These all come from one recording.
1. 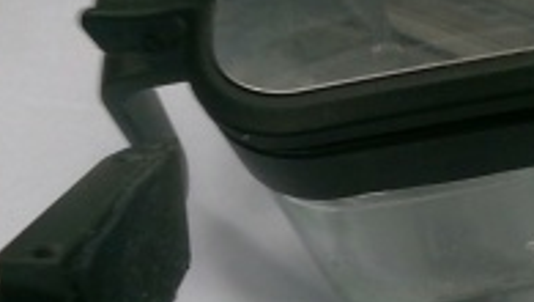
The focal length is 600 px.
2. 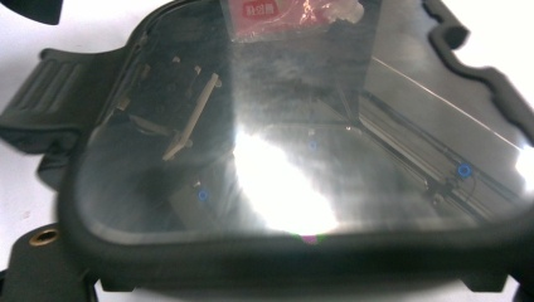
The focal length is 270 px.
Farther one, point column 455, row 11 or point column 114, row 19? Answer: Point column 114, row 19
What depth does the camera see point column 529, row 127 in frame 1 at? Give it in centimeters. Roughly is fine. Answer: About 8 cm
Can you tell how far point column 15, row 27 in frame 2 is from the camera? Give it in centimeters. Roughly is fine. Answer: About 26 cm
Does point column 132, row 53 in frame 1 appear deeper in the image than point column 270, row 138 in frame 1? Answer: Yes
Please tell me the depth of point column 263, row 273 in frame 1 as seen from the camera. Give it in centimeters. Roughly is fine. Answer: About 17 cm
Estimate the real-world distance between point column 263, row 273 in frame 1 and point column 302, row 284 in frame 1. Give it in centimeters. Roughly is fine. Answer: About 1 cm
